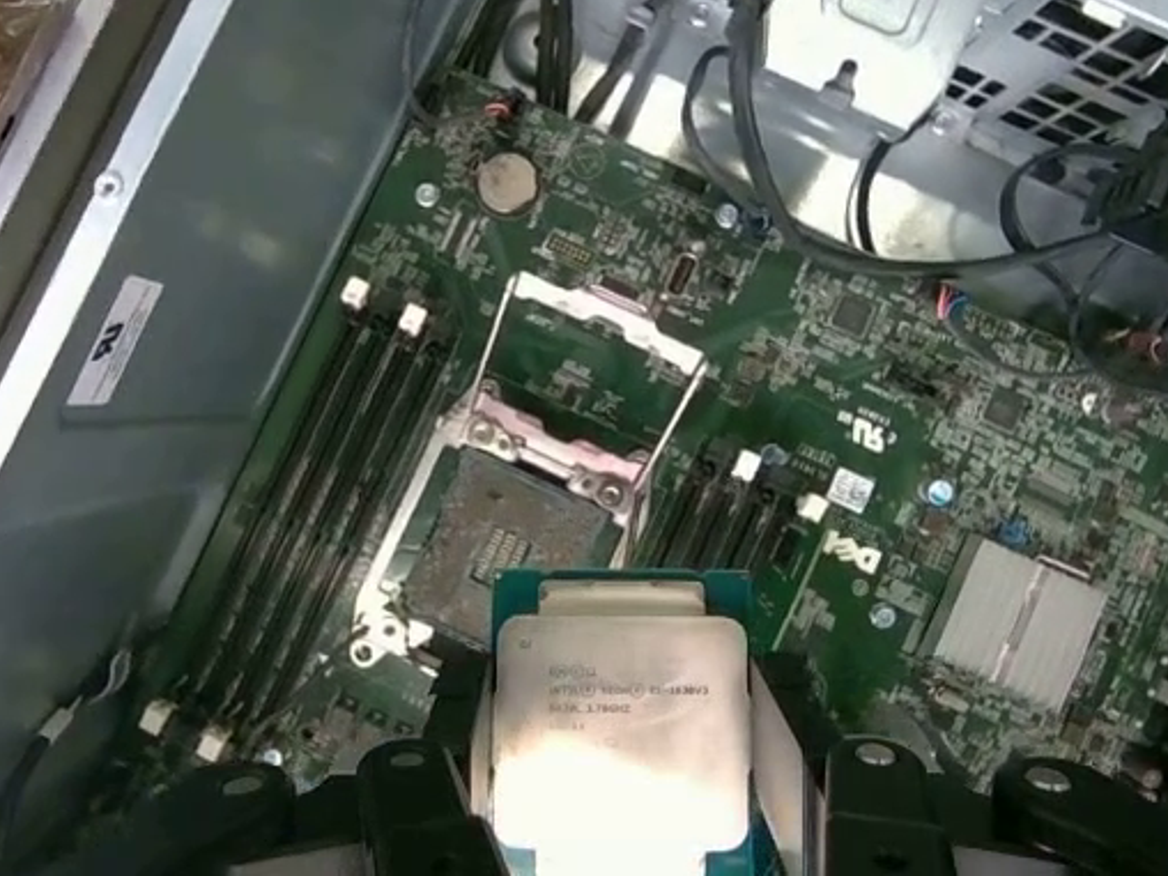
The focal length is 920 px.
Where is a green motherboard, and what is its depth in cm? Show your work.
Pixel: (932, 474)
Edge pixels: (285, 386), (1114, 764)
Size in pixels = sqrt((1114 - 285)^2 + (764 - 386)^2) = 911 px
Real size ≈ 29.7 cm
Depth = focal length * real size / size in pixels = 920 * 29.7 / 911 = 30.0 cm
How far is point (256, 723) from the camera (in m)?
0.293
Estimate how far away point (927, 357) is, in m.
0.302
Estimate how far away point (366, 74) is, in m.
0.263
